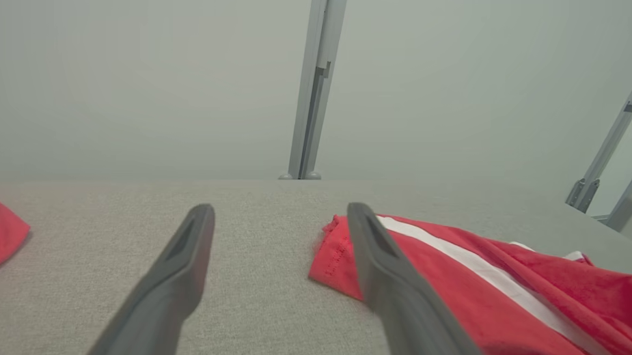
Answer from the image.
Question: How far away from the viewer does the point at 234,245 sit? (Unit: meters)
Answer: 0.310 meters.

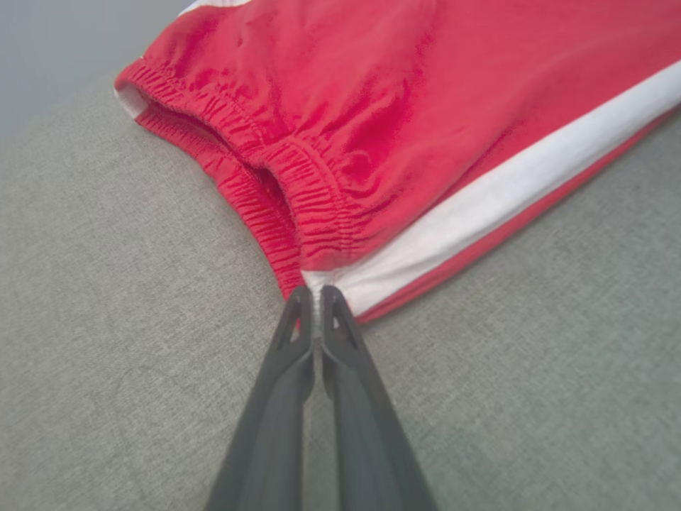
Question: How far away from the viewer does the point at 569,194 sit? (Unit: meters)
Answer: 0.159 meters.

